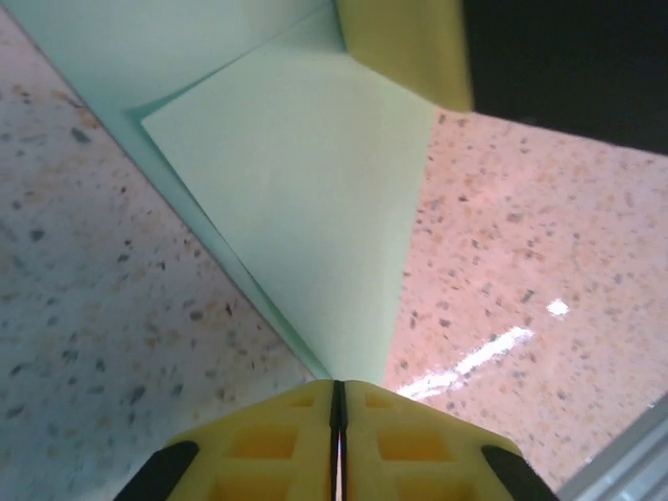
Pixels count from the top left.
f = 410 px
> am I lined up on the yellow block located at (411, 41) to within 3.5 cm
no
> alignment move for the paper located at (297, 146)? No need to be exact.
Roughly 1 cm left and 5 cm up.
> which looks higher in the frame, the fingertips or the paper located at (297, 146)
The paper located at (297, 146) is higher in the frame.
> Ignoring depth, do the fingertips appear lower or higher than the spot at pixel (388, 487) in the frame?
The fingertips are higher in the frame.
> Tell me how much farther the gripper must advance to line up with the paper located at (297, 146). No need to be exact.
About 2 cm along the axis.
